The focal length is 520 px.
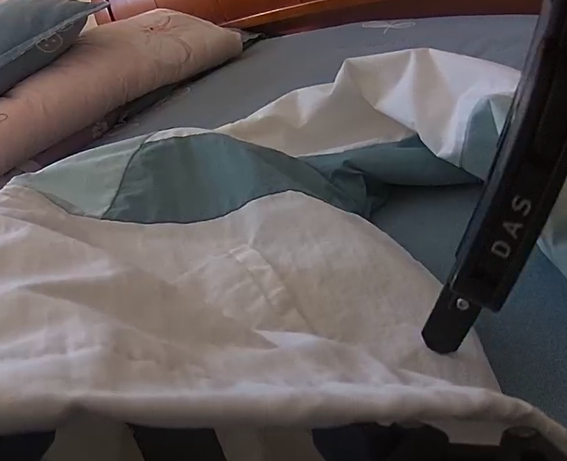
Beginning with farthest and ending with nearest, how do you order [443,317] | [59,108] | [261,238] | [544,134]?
[59,108], [261,238], [443,317], [544,134]

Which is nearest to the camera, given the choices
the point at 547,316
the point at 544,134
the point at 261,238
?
the point at 544,134

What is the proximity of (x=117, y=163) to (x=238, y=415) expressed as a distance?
0.31 m

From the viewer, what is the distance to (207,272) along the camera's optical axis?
24.6cm

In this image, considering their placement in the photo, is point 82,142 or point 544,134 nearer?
point 544,134

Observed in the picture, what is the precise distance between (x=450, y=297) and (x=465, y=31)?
0.65 metres

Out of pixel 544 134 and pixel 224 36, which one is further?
pixel 224 36

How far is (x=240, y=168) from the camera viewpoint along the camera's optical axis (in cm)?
36.5

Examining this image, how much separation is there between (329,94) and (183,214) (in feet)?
0.69

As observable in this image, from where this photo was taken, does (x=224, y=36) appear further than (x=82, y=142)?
Yes

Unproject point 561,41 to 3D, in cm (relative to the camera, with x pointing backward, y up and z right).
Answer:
(-13.3, 5.7, 8.5)

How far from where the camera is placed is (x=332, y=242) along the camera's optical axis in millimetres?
293

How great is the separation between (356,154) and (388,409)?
312 millimetres

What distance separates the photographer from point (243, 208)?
0.33m

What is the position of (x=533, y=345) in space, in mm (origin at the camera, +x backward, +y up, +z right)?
(-242, -55, 130)

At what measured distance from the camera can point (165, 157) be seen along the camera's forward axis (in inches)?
14.87

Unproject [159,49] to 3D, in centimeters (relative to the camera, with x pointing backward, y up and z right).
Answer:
(-96.5, 36.0, -23.1)

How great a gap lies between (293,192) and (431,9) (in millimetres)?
672

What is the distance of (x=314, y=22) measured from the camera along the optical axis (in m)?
1.03

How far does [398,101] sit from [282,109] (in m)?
0.11

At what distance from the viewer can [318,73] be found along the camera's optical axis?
0.76 meters

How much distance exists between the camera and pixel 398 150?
390mm

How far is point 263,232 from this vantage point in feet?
0.99
